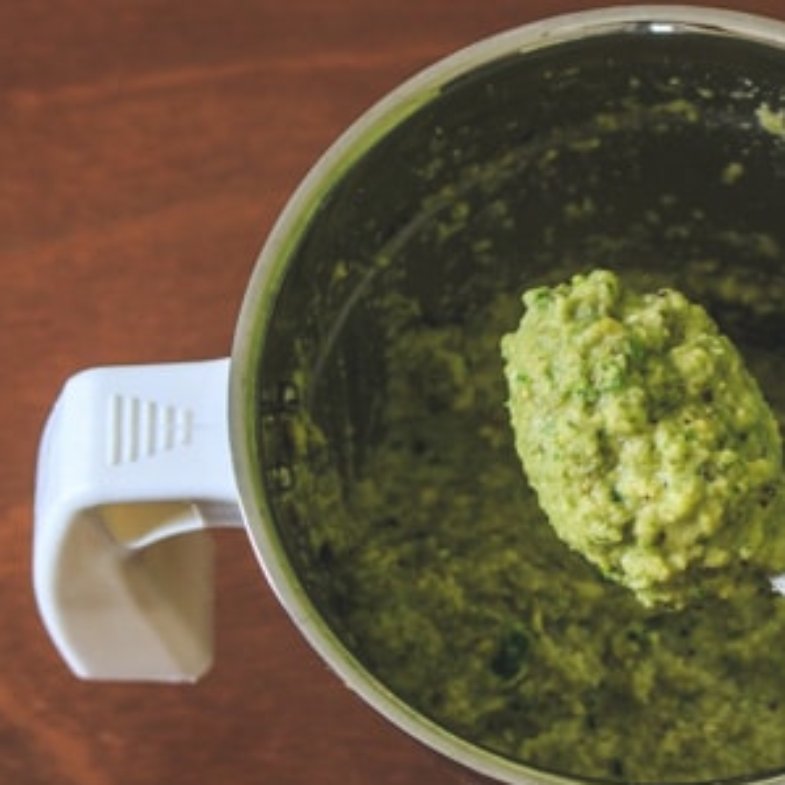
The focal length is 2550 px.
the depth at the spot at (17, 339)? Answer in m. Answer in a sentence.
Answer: From where the picture was taken, the spot at (17, 339) is about 0.548 meters away.
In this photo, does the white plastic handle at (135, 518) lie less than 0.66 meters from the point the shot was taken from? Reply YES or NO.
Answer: YES
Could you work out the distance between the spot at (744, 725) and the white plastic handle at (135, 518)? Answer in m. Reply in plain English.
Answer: Straight-line distance, the spot at (744, 725) to the white plastic handle at (135, 518): 0.121 meters.
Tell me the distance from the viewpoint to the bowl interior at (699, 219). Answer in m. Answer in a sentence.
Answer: The camera depth at the bowl interior at (699, 219) is 0.497 meters.
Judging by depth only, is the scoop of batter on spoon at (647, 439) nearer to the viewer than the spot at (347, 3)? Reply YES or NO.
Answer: YES
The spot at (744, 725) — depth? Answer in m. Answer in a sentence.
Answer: Looking through the camera, the spot at (744, 725) is about 0.481 meters away.
